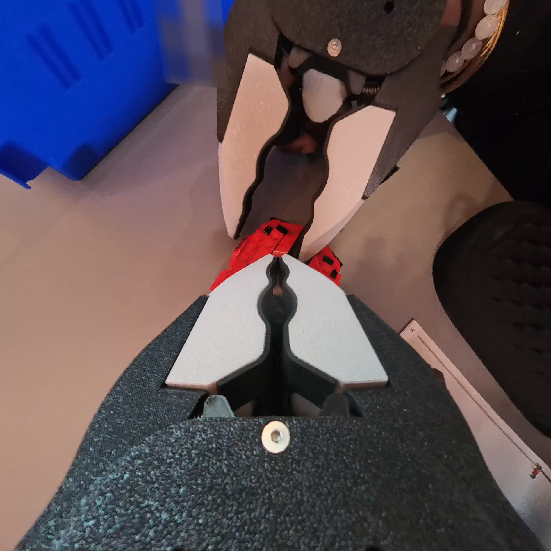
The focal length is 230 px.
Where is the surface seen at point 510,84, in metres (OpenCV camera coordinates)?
(0.187, -0.152, 0.184)

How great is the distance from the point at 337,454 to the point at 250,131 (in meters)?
0.134

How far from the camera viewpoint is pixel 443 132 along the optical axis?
0.207 metres

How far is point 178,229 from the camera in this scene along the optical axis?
0.166 meters

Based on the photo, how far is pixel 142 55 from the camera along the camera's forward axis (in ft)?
0.457

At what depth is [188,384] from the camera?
6.5 cm

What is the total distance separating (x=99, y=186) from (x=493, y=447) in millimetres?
336

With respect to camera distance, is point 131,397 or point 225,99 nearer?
point 131,397

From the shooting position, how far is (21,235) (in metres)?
0.152

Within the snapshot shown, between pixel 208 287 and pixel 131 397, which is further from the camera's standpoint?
pixel 208 287

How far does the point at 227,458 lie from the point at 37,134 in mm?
172

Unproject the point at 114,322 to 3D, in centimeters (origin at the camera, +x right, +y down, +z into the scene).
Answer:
(-10.3, 3.0, 15.2)

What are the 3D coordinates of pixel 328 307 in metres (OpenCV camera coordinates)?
(0.021, 0.012, 0.090)

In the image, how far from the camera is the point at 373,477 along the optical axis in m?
0.044

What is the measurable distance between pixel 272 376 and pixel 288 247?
0.282 feet

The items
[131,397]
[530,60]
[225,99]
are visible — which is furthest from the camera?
[530,60]

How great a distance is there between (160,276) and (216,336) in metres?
0.102

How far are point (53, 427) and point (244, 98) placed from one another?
0.692 feet

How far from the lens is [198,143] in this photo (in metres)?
0.178

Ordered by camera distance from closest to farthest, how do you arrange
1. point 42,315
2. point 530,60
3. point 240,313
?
point 240,313 < point 42,315 < point 530,60

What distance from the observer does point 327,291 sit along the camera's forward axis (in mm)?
98

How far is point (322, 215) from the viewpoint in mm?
133

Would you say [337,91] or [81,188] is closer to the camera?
[337,91]
